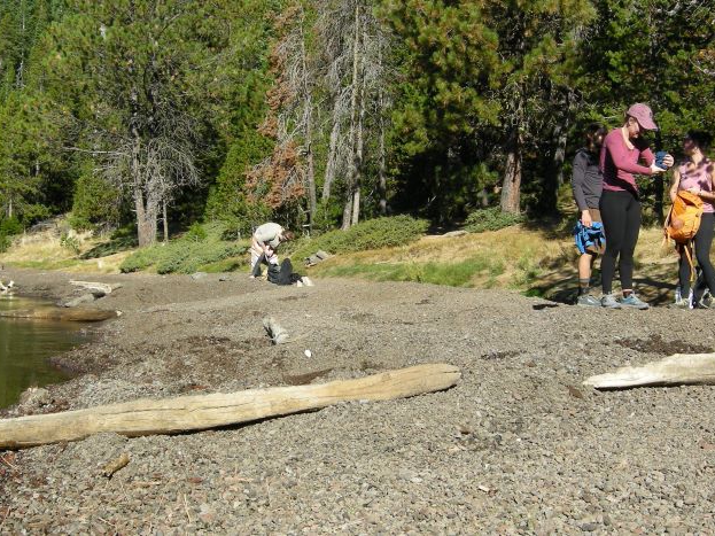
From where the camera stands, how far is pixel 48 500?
18.0 feet

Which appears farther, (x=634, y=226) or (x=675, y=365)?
(x=634, y=226)

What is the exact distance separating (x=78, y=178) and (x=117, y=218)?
1137 cm

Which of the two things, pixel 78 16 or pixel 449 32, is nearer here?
pixel 449 32

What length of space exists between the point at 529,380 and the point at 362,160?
75.4ft

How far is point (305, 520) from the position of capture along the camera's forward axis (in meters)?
4.58

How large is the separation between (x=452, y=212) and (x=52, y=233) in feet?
100

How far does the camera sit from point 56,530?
4.96 meters

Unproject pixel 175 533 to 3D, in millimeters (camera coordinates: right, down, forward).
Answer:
(-1042, 1513, 4636)

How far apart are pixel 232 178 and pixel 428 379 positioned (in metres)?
30.9

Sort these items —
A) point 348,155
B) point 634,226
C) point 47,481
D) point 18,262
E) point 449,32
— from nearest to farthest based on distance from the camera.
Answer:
point 47,481, point 634,226, point 449,32, point 348,155, point 18,262

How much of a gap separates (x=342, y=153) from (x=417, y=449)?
24.2 metres

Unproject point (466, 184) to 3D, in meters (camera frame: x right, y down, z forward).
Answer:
(3.70, -2.85, 27.82)

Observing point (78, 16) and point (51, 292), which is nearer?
point (51, 292)

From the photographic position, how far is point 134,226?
142 feet

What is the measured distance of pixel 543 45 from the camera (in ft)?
74.6

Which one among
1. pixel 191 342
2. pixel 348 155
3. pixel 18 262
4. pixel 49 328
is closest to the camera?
pixel 191 342

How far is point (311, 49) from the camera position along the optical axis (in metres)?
30.8

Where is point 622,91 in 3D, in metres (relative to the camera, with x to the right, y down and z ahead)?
(6.48, -4.32, 20.09)

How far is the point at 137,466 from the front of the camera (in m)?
5.84

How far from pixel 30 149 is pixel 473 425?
46.2m

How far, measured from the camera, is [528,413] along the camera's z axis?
6.03m

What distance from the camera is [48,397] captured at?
8.73 meters
